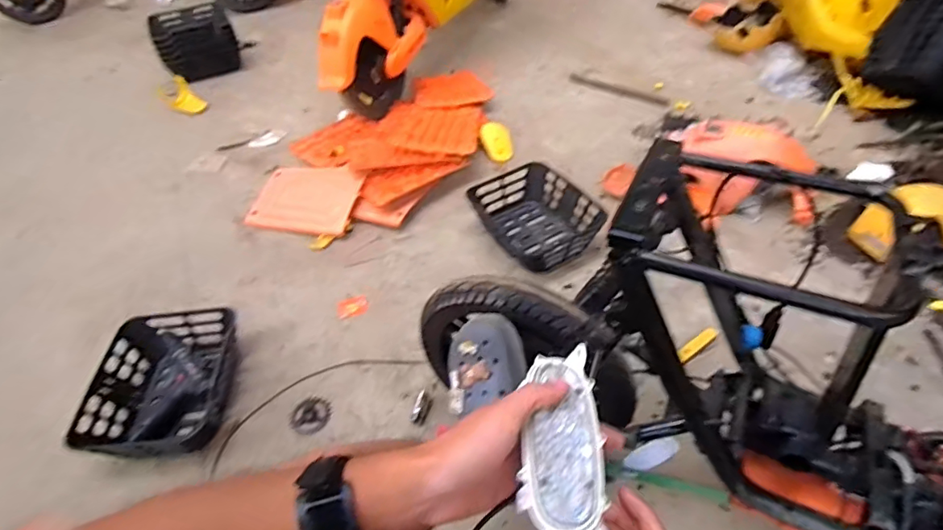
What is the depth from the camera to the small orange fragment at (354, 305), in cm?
128.8
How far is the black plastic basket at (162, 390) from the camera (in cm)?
111.9
